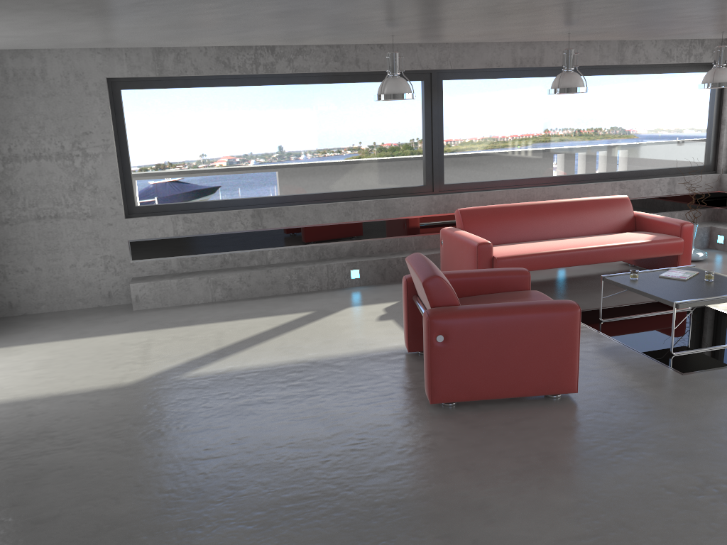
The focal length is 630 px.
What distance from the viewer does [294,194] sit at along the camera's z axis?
7.50 metres

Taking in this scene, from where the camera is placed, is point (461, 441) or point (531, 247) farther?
point (531, 247)

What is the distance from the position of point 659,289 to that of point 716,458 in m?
2.05

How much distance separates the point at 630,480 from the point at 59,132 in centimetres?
620

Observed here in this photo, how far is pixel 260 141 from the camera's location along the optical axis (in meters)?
7.28

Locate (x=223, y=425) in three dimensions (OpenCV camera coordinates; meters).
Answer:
(-0.92, 1.00, 4.13)

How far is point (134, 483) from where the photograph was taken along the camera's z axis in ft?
11.5

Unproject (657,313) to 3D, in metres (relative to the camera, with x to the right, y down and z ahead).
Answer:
(2.80, 0.39, 5.98)

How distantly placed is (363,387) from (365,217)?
3.37m

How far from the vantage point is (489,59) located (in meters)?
7.61

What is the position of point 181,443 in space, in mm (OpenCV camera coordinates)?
(-1135, 1065, 3926)

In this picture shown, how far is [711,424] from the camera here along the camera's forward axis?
386 centimetres

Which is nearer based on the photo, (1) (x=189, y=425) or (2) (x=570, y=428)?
(2) (x=570, y=428)

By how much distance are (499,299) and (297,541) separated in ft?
8.51

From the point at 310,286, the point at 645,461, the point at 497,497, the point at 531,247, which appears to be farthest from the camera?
the point at 310,286

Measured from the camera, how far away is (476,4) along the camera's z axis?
14.1 feet

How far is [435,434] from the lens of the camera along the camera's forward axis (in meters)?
3.89

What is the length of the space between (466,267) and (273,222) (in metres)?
2.33

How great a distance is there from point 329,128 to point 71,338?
11.9 feet

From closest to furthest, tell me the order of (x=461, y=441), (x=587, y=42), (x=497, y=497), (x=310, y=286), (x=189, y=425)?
(x=497, y=497) → (x=461, y=441) → (x=189, y=425) → (x=310, y=286) → (x=587, y=42)

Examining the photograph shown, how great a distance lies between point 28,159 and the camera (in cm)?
658

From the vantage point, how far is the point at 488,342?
4.12 m

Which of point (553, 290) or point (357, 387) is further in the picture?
point (553, 290)
